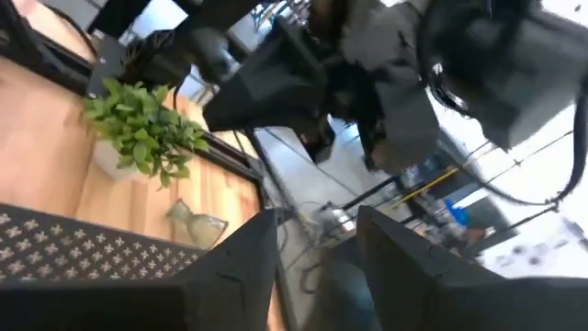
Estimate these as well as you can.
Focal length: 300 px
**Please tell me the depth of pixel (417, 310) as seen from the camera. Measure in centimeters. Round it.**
7

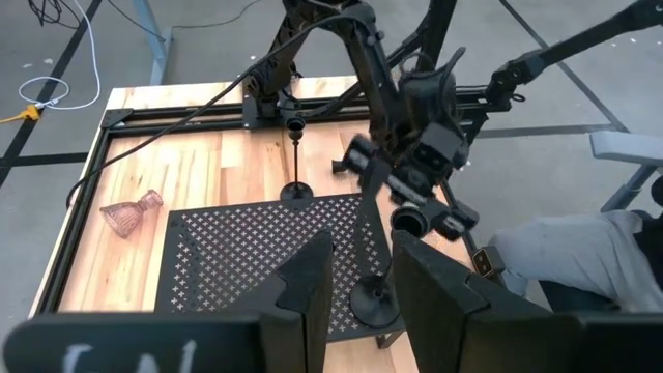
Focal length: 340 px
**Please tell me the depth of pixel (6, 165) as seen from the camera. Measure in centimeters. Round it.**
178

